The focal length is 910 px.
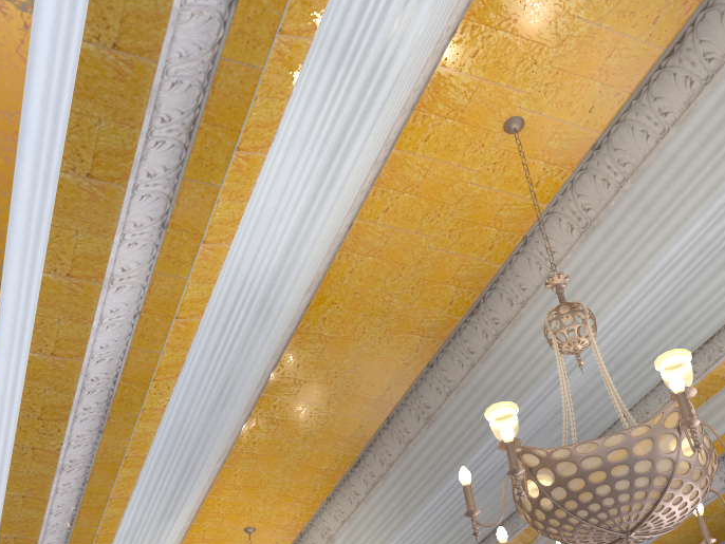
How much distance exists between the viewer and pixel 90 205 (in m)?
2.89

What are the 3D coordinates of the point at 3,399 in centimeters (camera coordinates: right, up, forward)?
(-110, -38, 272)

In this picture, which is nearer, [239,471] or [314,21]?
[314,21]

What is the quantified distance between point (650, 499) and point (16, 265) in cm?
201

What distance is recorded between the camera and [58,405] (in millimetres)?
3605

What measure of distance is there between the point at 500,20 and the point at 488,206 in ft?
3.22

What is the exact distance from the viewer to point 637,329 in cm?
471

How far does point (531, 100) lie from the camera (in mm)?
4266

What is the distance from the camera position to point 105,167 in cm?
280

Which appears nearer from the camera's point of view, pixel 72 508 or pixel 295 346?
pixel 72 508

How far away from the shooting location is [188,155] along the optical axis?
293 centimetres

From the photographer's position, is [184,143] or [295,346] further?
[295,346]

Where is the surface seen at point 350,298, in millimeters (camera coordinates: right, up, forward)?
(-67, -148, 5063)

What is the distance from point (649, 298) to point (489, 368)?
1.02 metres

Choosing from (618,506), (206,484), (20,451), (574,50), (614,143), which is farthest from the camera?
(206,484)

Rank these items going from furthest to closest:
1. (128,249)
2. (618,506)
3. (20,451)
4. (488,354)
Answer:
(488,354) > (20,451) > (128,249) > (618,506)

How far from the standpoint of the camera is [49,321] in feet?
10.7

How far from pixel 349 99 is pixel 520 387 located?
2.20m

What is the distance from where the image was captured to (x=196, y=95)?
2.76 meters

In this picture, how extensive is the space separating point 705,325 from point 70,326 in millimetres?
3001

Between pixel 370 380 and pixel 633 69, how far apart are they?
2.34m

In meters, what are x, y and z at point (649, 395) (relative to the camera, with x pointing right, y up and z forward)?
(1.51, -0.65, 4.82)

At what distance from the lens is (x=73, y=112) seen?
265cm
